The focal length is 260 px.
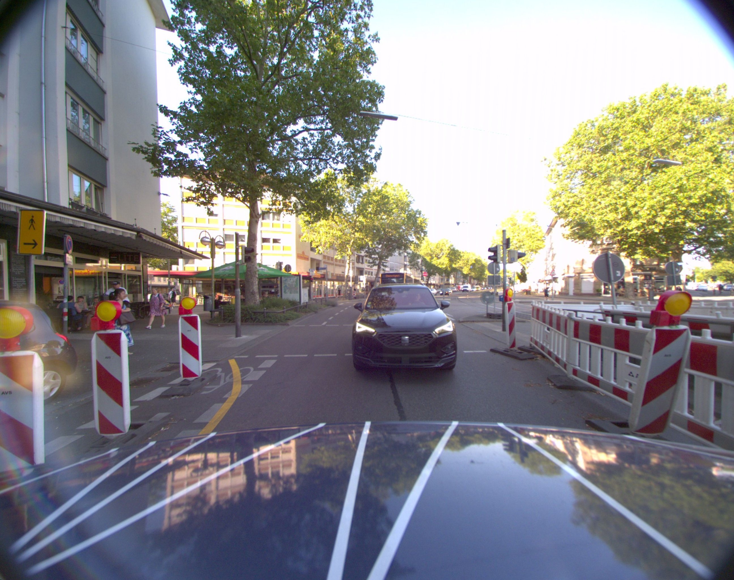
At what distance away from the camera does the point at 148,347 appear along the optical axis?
295 inches

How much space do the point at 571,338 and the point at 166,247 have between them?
14.7 m

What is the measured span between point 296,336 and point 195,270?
27.0 m

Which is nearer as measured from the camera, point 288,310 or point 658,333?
point 658,333

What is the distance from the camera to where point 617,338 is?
3.06 meters

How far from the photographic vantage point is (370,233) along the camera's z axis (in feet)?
103

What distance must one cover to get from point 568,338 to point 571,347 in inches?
5.2

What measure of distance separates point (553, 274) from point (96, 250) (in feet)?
122

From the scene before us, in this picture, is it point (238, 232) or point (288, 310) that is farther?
point (238, 232)

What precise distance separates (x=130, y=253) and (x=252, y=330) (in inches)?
369

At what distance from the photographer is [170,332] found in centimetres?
390

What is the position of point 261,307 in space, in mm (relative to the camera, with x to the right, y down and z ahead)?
(-4975, 662, 11979)

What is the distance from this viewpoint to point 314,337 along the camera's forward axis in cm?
897

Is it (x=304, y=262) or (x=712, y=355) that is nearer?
(x=712, y=355)

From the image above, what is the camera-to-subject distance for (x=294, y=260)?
108 feet

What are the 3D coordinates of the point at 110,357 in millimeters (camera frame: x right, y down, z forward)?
(-2472, 615, 2465)

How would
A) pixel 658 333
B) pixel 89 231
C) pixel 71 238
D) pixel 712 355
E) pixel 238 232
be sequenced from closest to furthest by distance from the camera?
pixel 712 355
pixel 658 333
pixel 89 231
pixel 71 238
pixel 238 232

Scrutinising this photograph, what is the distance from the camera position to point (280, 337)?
9066mm

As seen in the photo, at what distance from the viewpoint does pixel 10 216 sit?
591 centimetres

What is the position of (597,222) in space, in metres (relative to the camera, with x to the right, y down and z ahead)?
(23.36, -7.19, 26.25)

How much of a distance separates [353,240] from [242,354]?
26005 mm

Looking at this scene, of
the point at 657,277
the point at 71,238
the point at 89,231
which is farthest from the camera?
the point at 657,277

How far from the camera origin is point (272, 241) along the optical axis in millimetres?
32018
